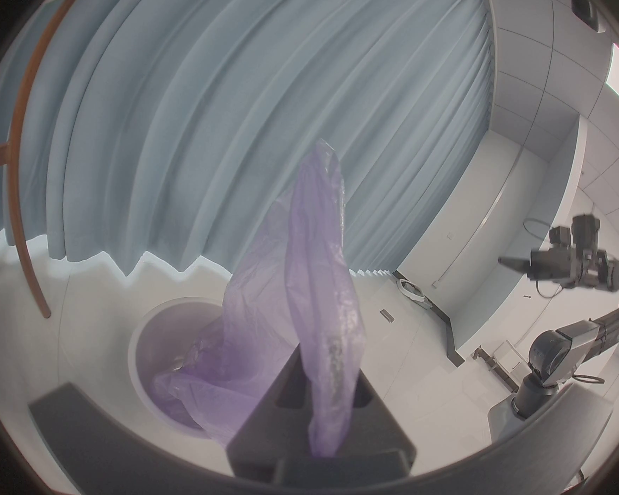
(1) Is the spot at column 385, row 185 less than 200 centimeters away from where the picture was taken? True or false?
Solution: True.
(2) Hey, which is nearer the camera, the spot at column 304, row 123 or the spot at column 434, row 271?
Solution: The closer one is the spot at column 304, row 123.
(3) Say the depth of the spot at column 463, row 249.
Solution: 190 centimeters or so.
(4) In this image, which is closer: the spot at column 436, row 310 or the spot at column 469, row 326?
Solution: The spot at column 469, row 326 is closer.
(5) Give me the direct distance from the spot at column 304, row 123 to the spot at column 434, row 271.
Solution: Straight line: 243 centimeters.
